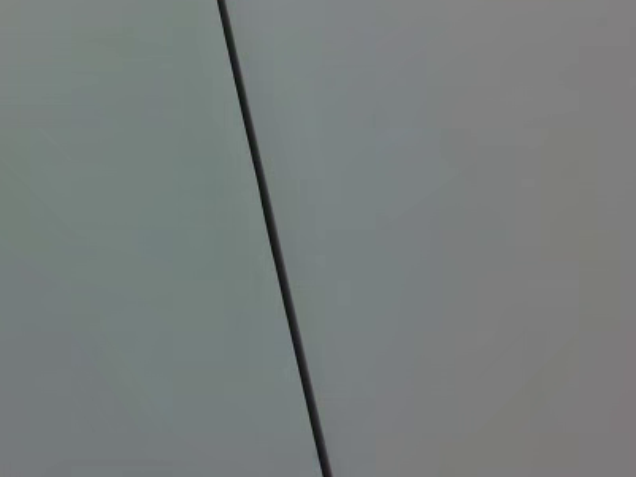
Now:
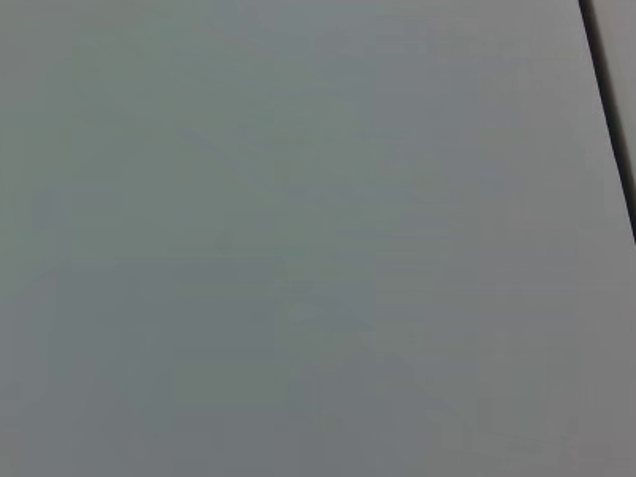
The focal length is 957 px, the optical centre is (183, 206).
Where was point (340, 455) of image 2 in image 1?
[40, 191]
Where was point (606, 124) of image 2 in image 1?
out of view
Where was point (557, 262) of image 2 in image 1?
[179, 59]
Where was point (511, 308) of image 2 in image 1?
[151, 90]
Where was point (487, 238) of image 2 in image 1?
[135, 45]
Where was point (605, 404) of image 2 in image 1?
[208, 146]
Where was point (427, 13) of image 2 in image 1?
out of view
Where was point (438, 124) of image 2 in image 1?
out of view
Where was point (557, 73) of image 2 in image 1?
out of view
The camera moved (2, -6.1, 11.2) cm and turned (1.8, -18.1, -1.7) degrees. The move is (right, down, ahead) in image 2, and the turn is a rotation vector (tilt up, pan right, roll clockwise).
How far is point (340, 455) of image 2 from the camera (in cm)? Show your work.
Same point in image 1: (40, 191)
Lens distortion: small
With the camera's turn undone = (40, 191) rotated by (-1.8, 18.1, 1.7) degrees = (345, 222)
Parallax in y = 222 - 455 = -233 px
Pixels from centre = 222 - 206 = 16 px
Depth = (focal length · move down - pixels from centre · move ahead) / parallax = (957 · (-6.1) - 16 · 11.2) / (-233) = (-5837.7 - 179.2) / (-233) = -6016.9 / (-233) = 25.8 cm
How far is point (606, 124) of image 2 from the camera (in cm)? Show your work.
Same point in image 1: out of view, so can't triangulate
Depth ≈ 27.1 cm
